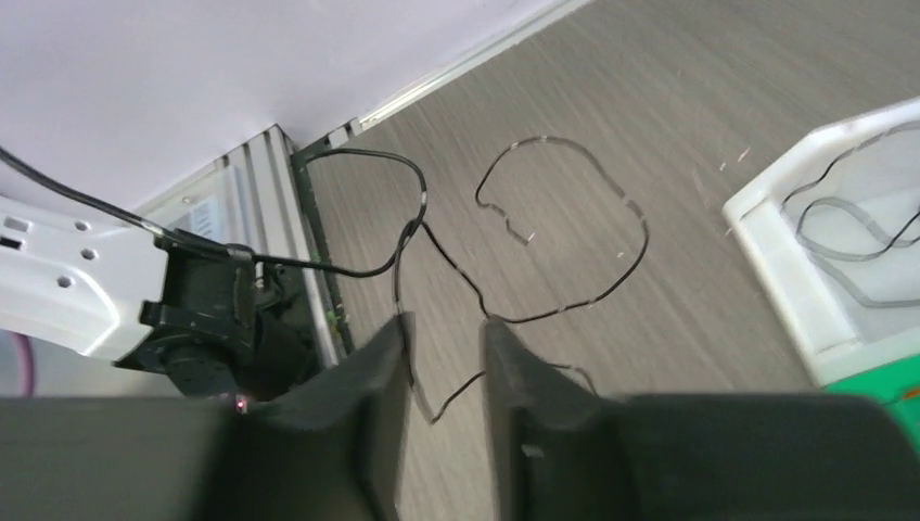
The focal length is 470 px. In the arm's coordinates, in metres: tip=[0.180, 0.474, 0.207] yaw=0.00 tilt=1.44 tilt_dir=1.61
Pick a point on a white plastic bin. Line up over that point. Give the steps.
White plastic bin: pixel (851, 337)
Spot straight below the gripper: (543, 442)
Error right in the picture ~ 0.165 m
Error up in the picture ~ 0.028 m
Picture right, in the arm's axes = (cos(yaw), sin(yaw)) = (cos(0.00), sin(0.00)) = (1.000, 0.000)
Picture up, in the arm's axes = (-sin(yaw), cos(yaw)) = (0.000, 1.000)
Move = error right * picture right + error up * picture up = 0.165 * (1.000, 0.000) + 0.028 * (0.000, 1.000) = (0.165, 0.028) m
Target = tip + move = (0.180, 0.474) + (0.165, 0.028) = (0.345, 0.502) m
Distance to move = sqrt(0.165**2 + 0.028**2) = 0.167 m
Lined up to begin with (within 0.02 m)? 0.167 >= 0.02, so no
